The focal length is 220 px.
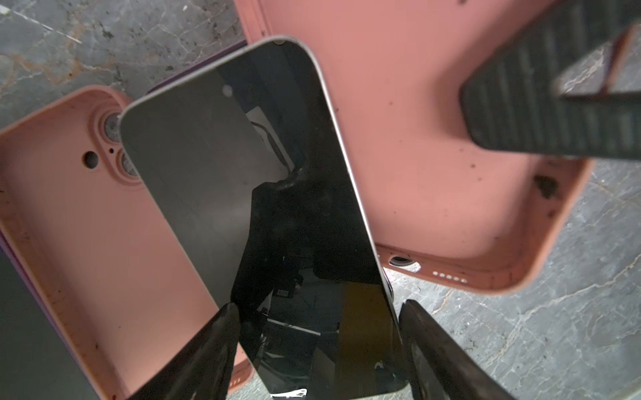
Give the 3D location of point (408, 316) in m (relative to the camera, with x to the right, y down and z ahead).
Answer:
(0.035, 0.046, 0.087)

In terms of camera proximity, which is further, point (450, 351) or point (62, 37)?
point (62, 37)

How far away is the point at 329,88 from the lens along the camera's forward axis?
69mm

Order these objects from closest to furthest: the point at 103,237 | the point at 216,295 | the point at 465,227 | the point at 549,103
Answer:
the point at 549,103
the point at 465,227
the point at 216,295
the point at 103,237

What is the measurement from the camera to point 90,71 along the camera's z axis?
11.0 cm

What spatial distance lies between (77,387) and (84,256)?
0.06 meters

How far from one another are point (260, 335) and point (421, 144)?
3.66 inches

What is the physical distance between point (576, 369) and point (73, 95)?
0.31 metres

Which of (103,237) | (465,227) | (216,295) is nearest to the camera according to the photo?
(465,227)

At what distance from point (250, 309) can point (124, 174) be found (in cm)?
8.9

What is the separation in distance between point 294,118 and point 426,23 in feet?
0.13

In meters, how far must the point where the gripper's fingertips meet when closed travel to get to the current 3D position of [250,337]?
0.03

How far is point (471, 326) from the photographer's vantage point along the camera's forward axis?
131 mm

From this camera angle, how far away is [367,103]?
0.206ft

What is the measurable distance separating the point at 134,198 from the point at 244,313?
0.08 meters

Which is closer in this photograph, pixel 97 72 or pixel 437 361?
pixel 437 361

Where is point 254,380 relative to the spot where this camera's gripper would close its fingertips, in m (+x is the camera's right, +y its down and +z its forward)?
(-0.036, 0.047, 0.028)

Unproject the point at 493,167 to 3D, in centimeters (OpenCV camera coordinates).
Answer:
(4.3, -0.5, 5.5)

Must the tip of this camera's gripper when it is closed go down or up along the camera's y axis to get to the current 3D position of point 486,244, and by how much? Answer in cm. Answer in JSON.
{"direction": "up", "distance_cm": 3.6}

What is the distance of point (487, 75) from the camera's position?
4.4 centimetres

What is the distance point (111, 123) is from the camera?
11.0 centimetres

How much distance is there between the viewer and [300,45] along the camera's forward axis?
62mm

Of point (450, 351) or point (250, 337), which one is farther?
point (250, 337)

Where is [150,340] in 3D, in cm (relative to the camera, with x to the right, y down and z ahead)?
(-8.8, 7.3, 11.6)

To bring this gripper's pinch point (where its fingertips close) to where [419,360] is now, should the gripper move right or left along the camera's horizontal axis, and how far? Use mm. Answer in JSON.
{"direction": "right", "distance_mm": 35}

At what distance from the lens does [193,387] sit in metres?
0.06

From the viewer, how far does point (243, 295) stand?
90 millimetres
